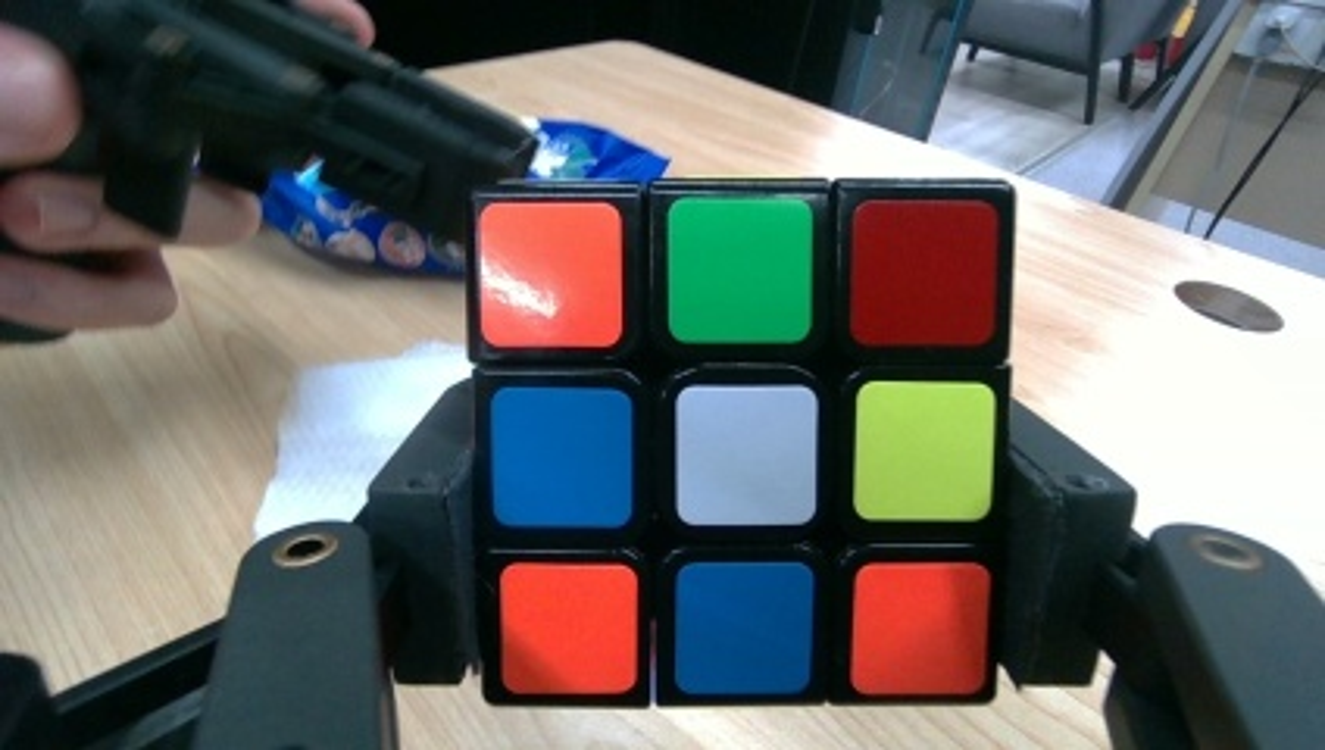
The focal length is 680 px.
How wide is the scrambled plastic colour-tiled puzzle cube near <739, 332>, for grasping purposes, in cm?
5.9

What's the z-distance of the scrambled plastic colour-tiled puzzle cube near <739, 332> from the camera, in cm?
7.5

